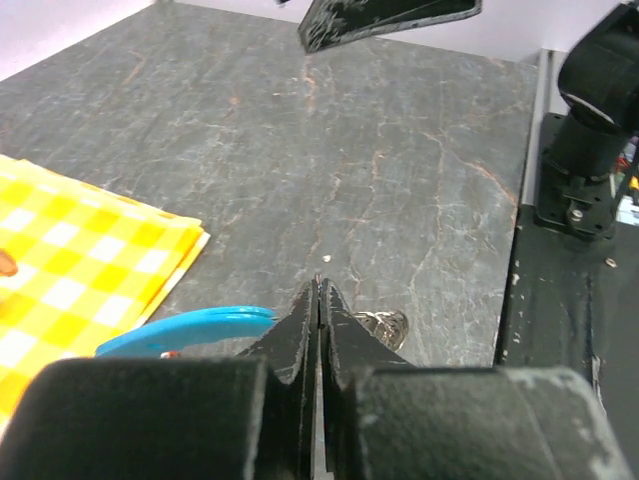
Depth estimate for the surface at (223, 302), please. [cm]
31.6
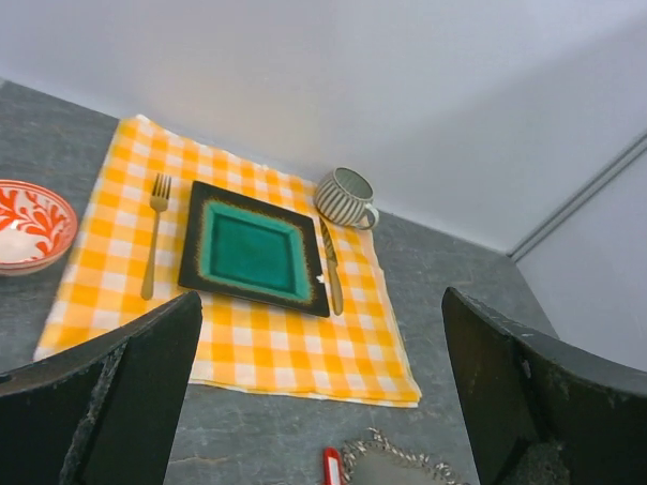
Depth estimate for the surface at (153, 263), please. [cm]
51.9
